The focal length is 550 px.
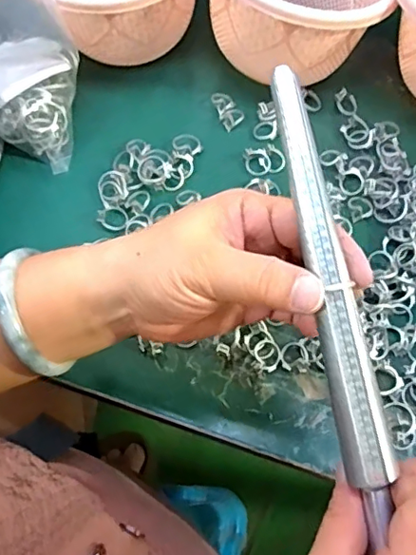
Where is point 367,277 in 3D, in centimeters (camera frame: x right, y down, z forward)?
(7.1, 0.0, 24.0)

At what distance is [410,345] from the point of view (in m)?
0.350

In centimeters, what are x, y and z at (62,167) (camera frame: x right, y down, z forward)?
(-11.1, -8.4, 43.2)

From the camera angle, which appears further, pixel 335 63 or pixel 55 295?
pixel 335 63

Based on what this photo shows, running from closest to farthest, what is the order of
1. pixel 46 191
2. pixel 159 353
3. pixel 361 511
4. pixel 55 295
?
pixel 361 511
pixel 55 295
pixel 159 353
pixel 46 191

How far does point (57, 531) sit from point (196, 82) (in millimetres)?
379

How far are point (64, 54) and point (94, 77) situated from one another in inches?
1.65

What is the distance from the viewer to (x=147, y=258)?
0.252 m

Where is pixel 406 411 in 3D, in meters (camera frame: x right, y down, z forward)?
(0.124, 0.083, 0.332)

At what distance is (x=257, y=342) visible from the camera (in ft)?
1.170

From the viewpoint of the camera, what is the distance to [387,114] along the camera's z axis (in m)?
0.450

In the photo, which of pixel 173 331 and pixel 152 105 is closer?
pixel 173 331

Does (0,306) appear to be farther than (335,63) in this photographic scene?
No

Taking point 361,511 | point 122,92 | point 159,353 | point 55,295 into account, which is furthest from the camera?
point 122,92

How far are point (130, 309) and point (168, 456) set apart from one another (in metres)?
0.822

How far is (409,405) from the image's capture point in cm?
33.1

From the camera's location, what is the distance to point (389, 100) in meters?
0.456

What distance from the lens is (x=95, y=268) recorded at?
0.261 metres

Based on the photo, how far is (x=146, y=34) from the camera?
1.443ft

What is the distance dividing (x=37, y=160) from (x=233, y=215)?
239 millimetres

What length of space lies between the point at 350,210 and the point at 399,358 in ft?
0.380

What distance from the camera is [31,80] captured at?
42.3cm

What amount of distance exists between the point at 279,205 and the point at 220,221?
0.029 m
